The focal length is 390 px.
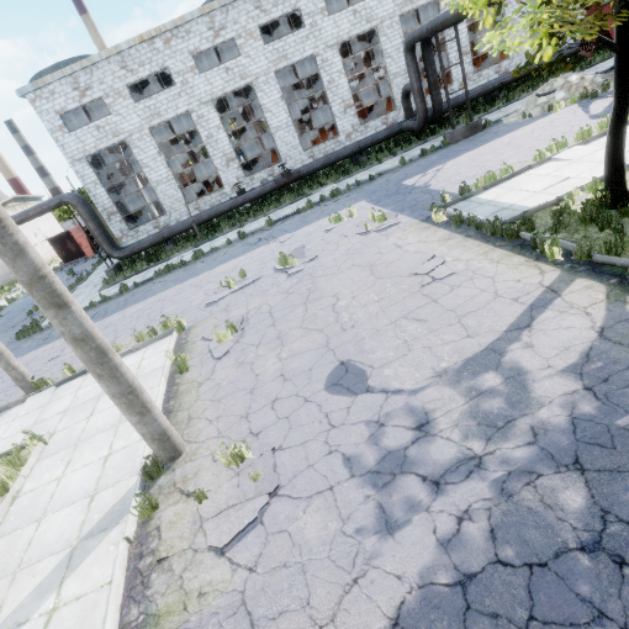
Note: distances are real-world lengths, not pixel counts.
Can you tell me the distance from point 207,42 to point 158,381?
24293mm

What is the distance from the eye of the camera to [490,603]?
3.38 metres

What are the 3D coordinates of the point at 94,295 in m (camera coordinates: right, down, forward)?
(-12.60, -1.03, 22.45)

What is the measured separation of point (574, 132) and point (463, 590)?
1623 centimetres

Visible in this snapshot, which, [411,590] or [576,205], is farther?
[576,205]

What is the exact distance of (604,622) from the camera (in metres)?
3.02

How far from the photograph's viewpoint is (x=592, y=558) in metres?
3.42

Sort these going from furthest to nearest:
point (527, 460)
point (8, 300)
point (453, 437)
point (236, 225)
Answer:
point (8, 300) > point (236, 225) > point (453, 437) > point (527, 460)

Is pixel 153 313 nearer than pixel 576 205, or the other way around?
pixel 576 205

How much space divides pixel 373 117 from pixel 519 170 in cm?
2250

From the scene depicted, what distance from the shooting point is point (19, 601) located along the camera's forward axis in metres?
5.29

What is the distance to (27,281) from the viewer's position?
525cm

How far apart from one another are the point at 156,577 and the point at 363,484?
291cm

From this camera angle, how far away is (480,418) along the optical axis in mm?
5174

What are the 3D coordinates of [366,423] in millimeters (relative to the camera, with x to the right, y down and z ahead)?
(781, 1651, 5844)

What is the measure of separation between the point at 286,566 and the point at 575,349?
4.83 meters

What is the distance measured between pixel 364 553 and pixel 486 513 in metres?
1.37

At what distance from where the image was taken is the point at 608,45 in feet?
24.5

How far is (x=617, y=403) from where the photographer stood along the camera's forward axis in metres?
4.65

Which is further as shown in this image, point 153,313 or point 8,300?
point 8,300

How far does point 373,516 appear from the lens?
14.8ft

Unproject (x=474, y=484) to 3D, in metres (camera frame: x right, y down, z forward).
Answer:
(1.81, 1.94, 4.41)

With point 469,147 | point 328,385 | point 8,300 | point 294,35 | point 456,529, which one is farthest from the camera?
point 8,300
